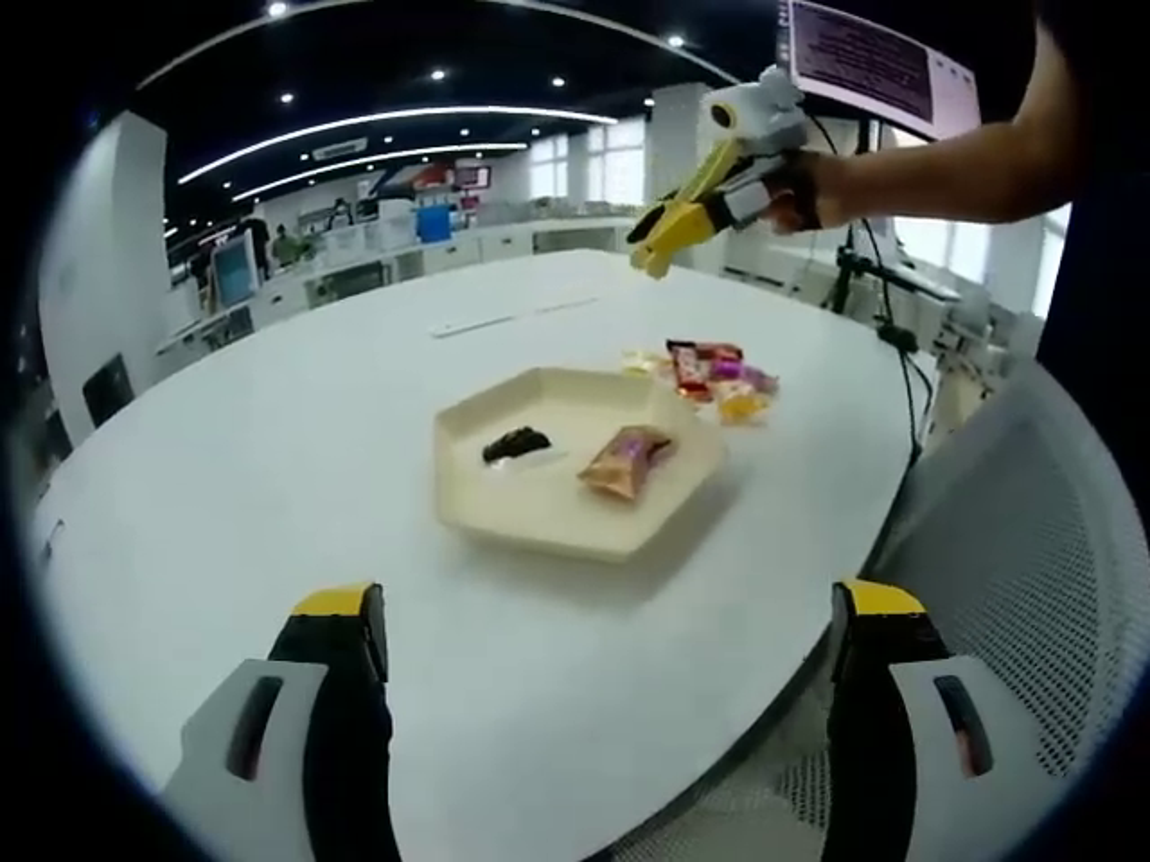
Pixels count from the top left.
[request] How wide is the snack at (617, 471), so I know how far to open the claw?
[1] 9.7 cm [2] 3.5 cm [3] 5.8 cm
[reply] [2]
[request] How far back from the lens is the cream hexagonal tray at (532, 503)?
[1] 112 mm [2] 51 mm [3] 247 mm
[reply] [3]
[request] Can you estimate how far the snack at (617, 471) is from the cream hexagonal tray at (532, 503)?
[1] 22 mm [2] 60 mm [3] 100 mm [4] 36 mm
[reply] [2]
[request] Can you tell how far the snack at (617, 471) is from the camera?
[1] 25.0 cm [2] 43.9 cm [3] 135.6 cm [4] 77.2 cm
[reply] [1]
